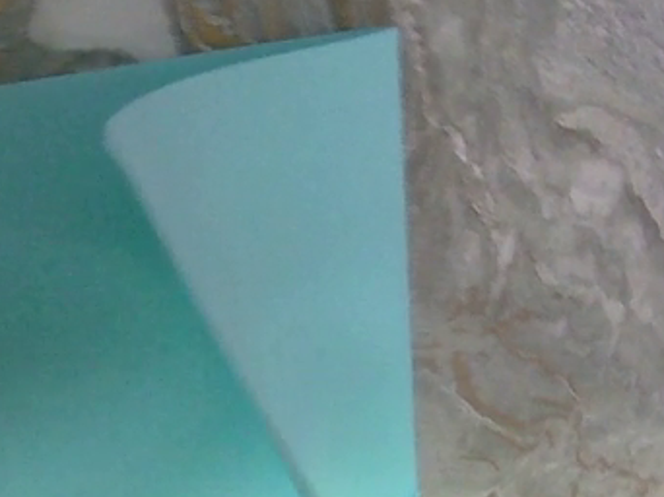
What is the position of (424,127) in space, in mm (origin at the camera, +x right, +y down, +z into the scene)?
(18, -24, 153)

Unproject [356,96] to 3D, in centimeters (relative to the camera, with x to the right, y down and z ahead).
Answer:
(0.4, -2.7, 13.9)

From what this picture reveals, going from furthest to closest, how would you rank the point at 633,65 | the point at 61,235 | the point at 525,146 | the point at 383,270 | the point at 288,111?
the point at 633,65, the point at 525,146, the point at 383,270, the point at 288,111, the point at 61,235

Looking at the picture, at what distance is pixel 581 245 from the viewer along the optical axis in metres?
0.199

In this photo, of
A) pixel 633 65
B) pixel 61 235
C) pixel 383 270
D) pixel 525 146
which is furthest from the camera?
pixel 633 65

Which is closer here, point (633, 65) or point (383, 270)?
point (383, 270)

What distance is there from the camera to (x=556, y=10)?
0.171m

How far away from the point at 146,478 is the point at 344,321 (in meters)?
0.047

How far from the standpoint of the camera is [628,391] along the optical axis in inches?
9.30

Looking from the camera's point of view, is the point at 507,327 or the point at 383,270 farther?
the point at 507,327

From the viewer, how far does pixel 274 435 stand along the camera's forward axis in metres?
0.137

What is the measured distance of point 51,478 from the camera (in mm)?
117

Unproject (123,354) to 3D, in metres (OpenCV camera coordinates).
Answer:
(-0.032, 0.017, 0.119)

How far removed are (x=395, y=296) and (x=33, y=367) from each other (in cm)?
7.3

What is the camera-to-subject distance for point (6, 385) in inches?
4.30

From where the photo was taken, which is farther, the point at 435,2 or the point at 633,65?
the point at 633,65

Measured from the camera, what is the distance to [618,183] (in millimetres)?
204

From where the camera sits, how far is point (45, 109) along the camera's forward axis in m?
0.106

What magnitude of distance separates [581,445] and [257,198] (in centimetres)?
14.6

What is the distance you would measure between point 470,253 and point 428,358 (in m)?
0.025

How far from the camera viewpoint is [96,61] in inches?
4.33

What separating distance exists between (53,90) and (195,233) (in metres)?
0.030

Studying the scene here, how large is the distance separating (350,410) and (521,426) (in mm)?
66
